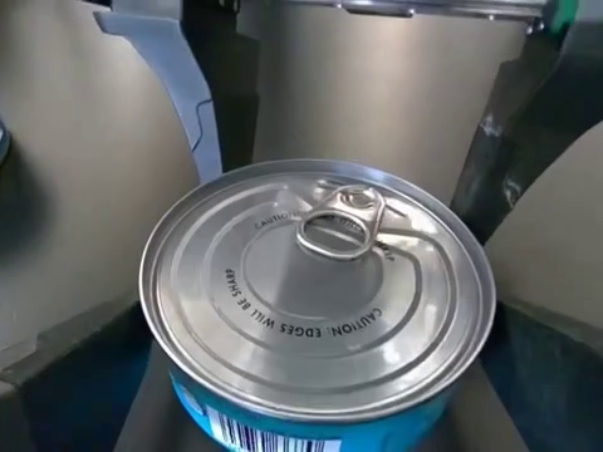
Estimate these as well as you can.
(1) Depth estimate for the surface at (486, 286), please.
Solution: 9 centimetres
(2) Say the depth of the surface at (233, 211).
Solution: 10 centimetres
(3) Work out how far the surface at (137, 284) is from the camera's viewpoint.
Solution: 14 centimetres
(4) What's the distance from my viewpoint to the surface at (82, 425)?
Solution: 7 centimetres
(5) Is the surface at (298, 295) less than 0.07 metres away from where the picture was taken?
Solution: No
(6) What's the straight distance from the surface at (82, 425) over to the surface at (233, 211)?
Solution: 5 centimetres
